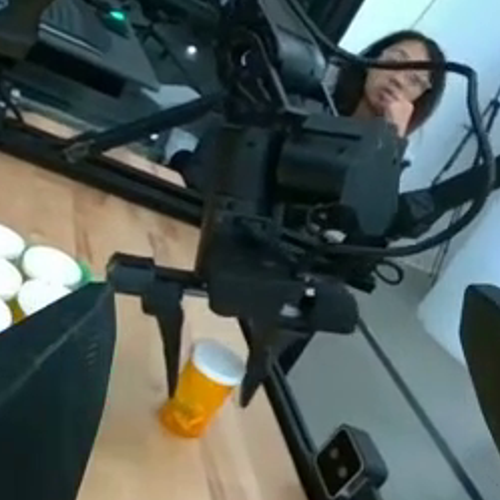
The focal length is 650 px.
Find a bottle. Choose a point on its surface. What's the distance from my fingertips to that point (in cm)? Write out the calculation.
Where the fingertips would meet: at (272, 308), depth ≈ 11.0 cm
Bottle: at (207, 390), depth ≈ 48.1 cm
Ahead = object depth − fingertip depth = 48.1 − 11.0 = 37.1 cm
Right of the fingertips ≈ -1.4 cm
Down from the fingertips ≈ 12.6 cm
Total distance = √(ahead² + right² + down²) = √(37.1² + (-1.4)² + 12.6²) = 39.2 cm
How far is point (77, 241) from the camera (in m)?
0.682
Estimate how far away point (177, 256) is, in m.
0.777
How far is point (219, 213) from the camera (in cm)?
44.8
